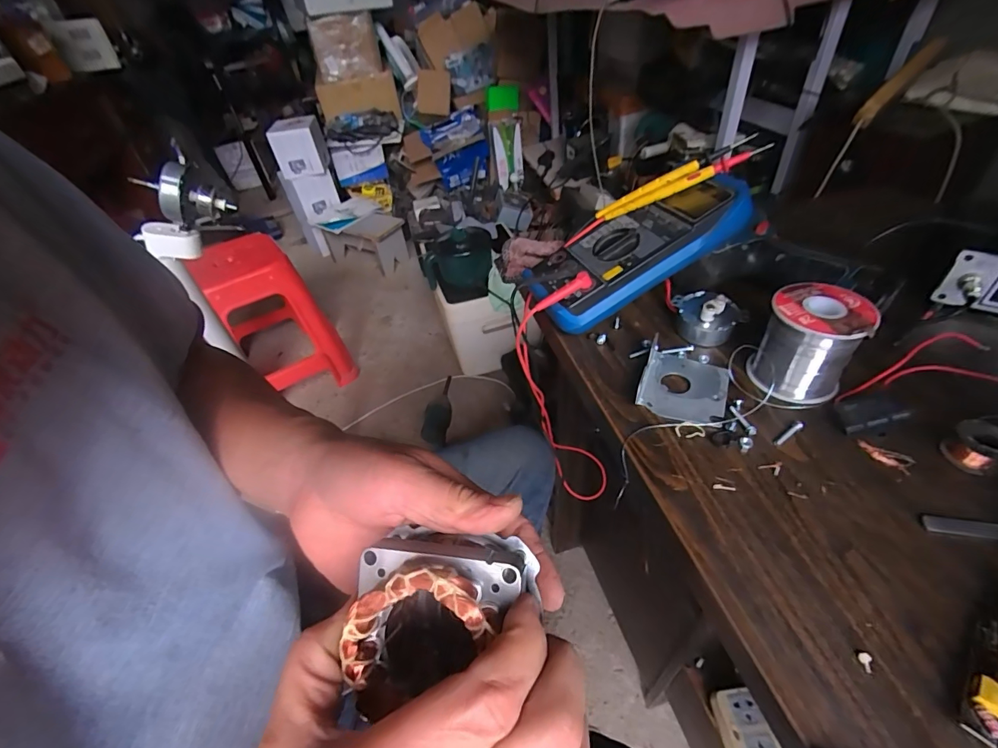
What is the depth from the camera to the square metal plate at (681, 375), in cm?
34.6
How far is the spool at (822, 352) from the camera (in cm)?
32.6
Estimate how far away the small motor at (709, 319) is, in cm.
38.4
